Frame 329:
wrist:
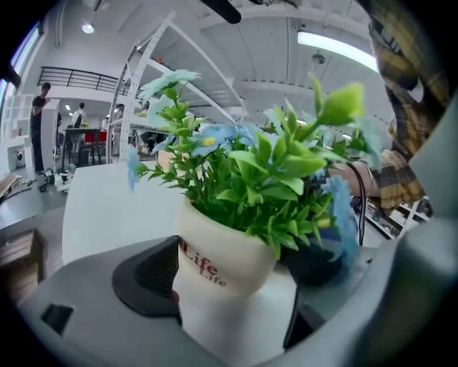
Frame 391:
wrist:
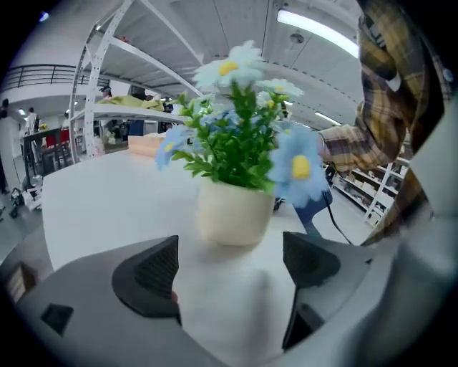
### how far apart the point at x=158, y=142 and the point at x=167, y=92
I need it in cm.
158 cm

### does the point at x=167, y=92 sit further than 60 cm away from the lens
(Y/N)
Y

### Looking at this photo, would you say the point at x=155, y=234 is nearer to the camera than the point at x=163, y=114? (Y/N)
Y

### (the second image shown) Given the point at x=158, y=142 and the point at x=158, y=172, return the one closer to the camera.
the point at x=158, y=172

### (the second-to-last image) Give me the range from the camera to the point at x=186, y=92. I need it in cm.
85 cm

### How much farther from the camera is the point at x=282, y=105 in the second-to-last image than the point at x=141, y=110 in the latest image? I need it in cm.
213 cm

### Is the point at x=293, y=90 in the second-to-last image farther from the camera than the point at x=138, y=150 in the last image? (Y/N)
Y

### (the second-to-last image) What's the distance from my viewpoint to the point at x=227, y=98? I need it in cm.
170 cm

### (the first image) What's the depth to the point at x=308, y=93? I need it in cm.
178 cm

